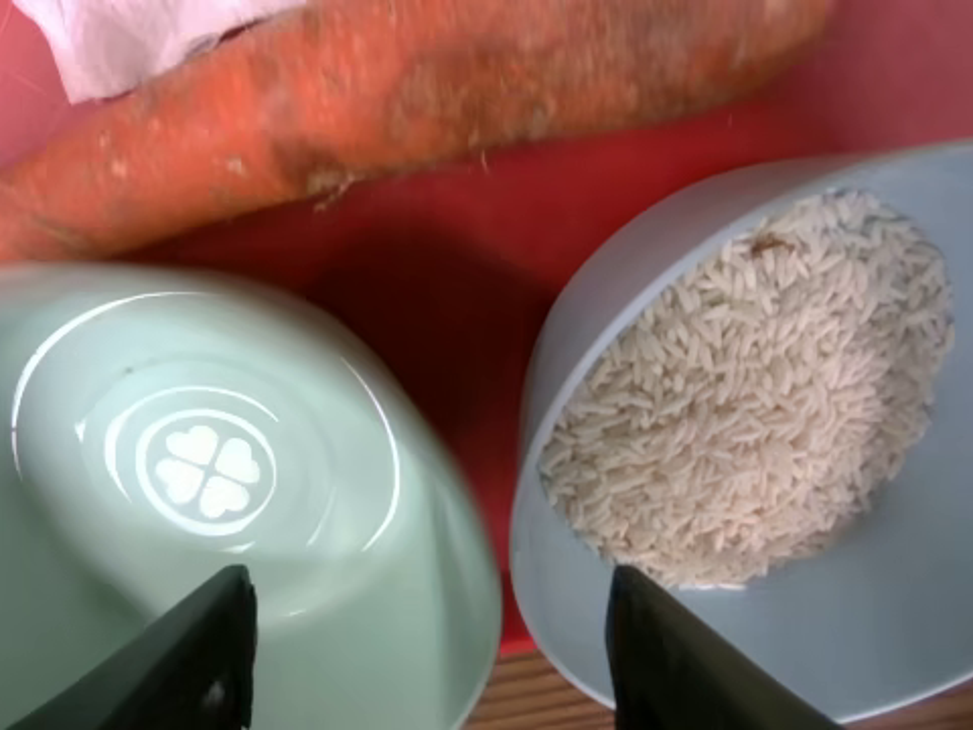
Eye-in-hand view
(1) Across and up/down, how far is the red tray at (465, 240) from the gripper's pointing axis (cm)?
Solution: The gripper should go 0.6 centimeters right and 3.8 centimeters up.
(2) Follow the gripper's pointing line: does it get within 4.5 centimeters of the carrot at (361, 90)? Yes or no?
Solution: No.
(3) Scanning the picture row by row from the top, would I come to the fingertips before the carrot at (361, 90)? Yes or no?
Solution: No.
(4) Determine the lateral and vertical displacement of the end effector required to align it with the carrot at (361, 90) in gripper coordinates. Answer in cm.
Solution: To line the gripper up with the carrot at (361, 90) in its own frame, it should move 0.9 centimeters left and 6.7 centimeters up.
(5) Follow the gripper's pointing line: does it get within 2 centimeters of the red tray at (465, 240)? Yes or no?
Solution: No.
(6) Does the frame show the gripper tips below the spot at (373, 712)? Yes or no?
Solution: No.
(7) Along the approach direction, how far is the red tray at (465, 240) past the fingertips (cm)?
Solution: About 5.6 centimeters.
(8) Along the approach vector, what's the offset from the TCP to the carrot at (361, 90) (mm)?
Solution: I'd say 25 millimeters.
